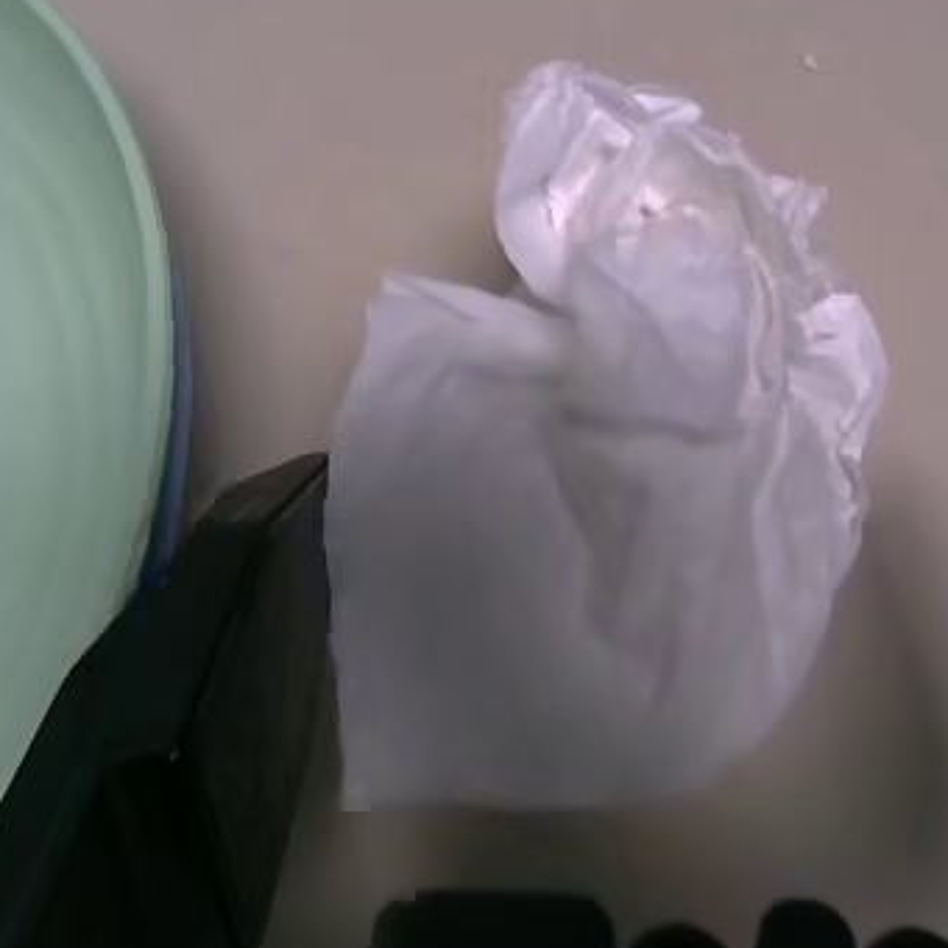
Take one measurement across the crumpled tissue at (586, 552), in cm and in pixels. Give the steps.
Real size ≈ 7.6 cm
Opposite edges: (549, 807), (656, 90)
Size in the image = √((656 − 549)² + (807 − 90)²) = 725 px
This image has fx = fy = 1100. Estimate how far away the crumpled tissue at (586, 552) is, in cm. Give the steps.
Depth = focal length × real size / size in the image = 1100 × 7.6 / 725 = 11.5 cm
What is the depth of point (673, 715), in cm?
10.5
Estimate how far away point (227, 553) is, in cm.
9.3
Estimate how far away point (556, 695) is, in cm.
10.5
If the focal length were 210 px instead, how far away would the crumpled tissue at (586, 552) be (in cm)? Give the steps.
Depth = focal length × real size / size in the image = 210 × 7.6 / 725 = 2.2 cm
